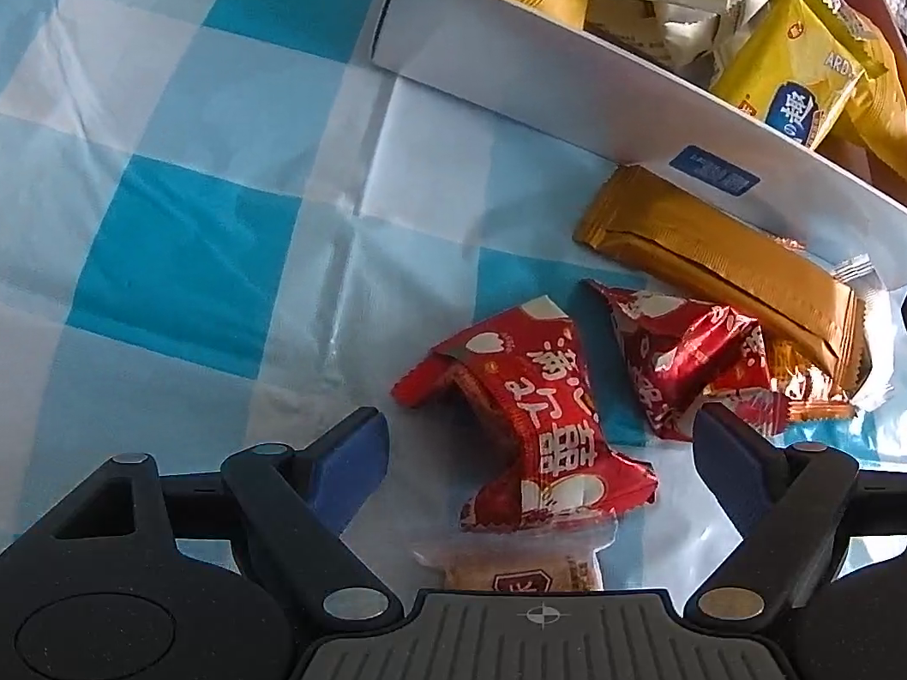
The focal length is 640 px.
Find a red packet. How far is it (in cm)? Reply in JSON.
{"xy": [518, 364], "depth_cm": 15.4}
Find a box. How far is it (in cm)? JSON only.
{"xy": [451, 35], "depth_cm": 18.8}
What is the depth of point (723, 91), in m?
0.220
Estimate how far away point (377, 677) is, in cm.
4.9
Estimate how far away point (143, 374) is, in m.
0.136
